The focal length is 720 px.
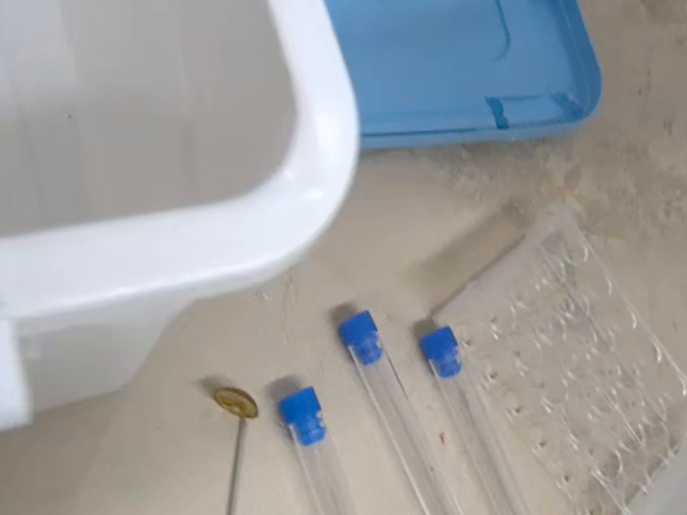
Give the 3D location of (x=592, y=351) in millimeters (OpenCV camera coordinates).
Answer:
(127, 46, 366)

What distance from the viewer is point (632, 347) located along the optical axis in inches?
14.82

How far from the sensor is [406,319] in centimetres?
33.6

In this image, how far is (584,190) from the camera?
1.339ft

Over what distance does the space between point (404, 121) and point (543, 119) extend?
90 millimetres

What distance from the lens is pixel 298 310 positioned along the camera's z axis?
0.32m

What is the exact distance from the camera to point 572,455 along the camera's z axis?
1.108ft

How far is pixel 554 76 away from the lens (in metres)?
0.43

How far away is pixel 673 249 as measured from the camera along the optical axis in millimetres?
416

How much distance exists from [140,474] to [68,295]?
0.17 m

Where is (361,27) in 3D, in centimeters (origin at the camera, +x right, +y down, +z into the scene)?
(0.9, -10.8, 38.7)

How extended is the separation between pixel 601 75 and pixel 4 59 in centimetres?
30.7

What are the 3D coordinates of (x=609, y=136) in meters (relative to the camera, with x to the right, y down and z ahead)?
(0.155, -0.064, 0.432)

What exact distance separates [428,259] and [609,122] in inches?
6.32

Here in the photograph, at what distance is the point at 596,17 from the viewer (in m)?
0.47

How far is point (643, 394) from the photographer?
0.37 m

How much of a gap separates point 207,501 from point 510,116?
0.25m
